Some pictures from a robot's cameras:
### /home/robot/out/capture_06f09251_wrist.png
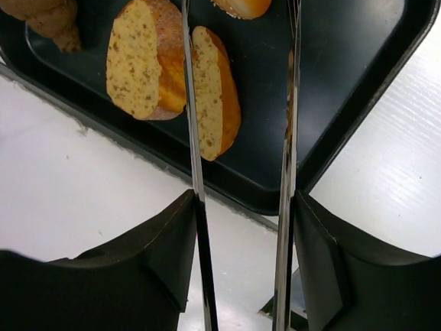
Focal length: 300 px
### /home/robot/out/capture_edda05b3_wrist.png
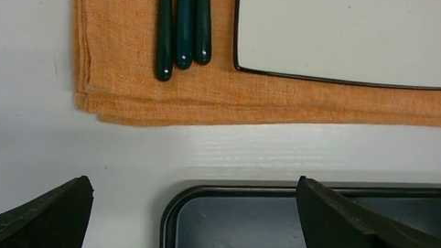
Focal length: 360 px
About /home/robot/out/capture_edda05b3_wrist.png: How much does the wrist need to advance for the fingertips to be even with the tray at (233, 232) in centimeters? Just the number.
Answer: 7.1
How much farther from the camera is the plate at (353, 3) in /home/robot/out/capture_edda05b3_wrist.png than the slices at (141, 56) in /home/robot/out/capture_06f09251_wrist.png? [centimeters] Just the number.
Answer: 6.3
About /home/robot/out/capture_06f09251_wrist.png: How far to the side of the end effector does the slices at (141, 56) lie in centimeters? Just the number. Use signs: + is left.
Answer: +8.7
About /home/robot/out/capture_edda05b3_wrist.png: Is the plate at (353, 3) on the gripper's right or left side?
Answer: right
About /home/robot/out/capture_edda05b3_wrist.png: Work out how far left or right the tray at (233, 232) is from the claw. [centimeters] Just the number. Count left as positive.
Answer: -3.1
